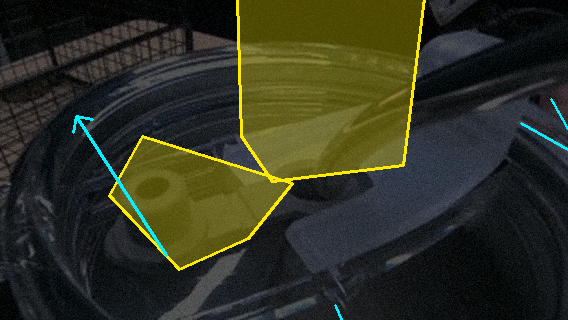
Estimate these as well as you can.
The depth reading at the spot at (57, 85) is 0.410 metres.
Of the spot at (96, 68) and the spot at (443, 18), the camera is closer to the spot at (443, 18).
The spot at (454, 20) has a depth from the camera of 0.294 metres.
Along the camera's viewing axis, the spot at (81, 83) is 0.417 metres out.
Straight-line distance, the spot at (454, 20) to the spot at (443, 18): 0.013 metres.
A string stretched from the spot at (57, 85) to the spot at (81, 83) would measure 0.024 metres.
